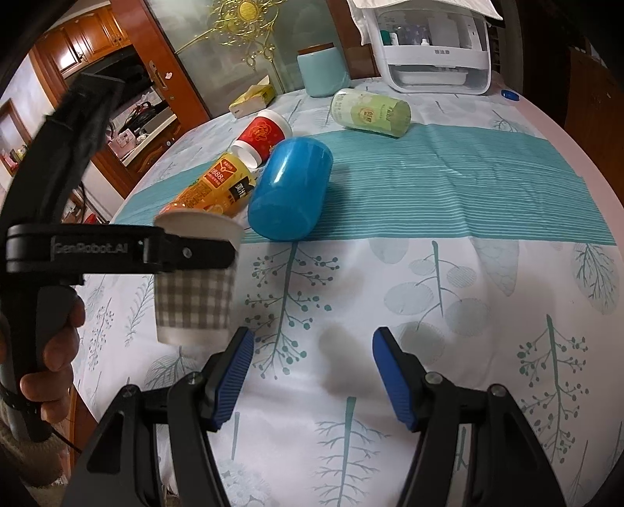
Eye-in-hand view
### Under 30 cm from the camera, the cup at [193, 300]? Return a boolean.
true

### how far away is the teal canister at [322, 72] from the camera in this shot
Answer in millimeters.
The teal canister at [322, 72] sits 403 mm from the camera.

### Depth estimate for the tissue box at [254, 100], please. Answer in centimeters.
The range from the camera to the tissue box at [254, 100] is 50.5 cm.

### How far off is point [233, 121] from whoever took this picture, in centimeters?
From where the picture was taken, point [233, 121] is about 55.6 cm away.

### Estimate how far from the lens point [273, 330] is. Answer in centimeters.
Measured from the camera, point [273, 330] is 18.3 cm away.

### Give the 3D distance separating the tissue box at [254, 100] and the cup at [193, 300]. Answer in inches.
The 3D distance between the tissue box at [254, 100] and the cup at [193, 300] comes to 23.8 in.

